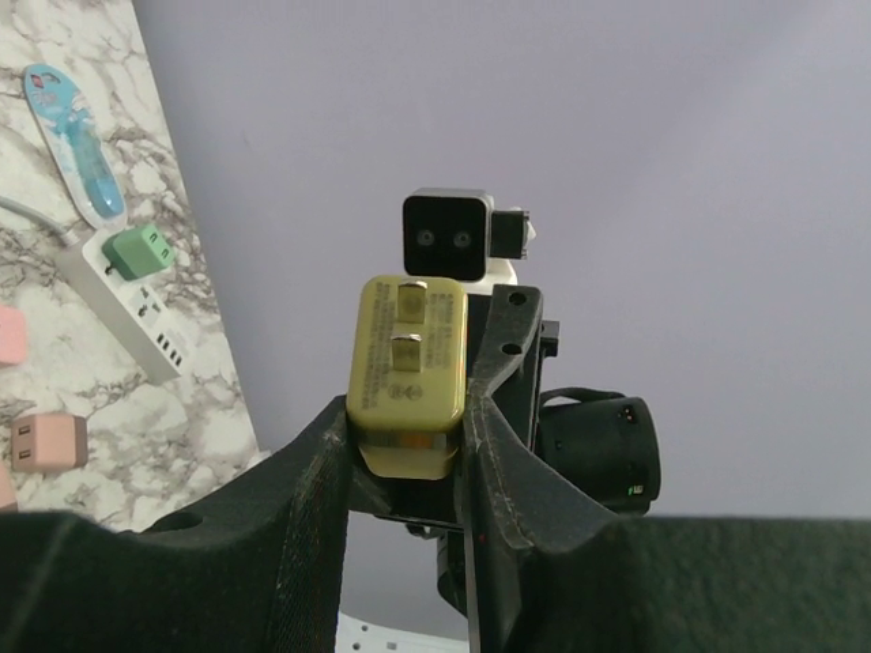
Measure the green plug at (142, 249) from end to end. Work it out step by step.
Physical span ≈ 5.2 cm
Endpoints: (114, 264), (164, 239)
Apparent span = √((164 − 114)² + (264 − 239)²) = 56 px
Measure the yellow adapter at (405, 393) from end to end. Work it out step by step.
Physical span ≈ 4.9 cm
Endpoints: (403, 477), (409, 277)
Apparent span = √((409 − 403)² + (477 − 277)²) = 200 px
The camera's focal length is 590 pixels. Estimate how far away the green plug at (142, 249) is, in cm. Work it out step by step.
Distance = focal length × physical span / apparent span = 590 × 5.2 / 56 = 54.8 cm
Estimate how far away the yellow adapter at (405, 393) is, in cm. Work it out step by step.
Distance = focal length × physical span / apparent span = 590 × 4.9 / 200 = 14.5 cm
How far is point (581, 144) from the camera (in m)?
0.695
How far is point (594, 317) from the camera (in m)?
0.719
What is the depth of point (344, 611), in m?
0.807
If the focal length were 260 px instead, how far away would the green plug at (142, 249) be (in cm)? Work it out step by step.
Distance = focal length × physical span / apparent span = 260 × 5.2 / 56 = 24.1 cm
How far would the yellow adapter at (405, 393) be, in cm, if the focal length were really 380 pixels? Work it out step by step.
Distance = focal length × physical span / apparent span = 380 × 4.9 / 200 = 9.3 cm
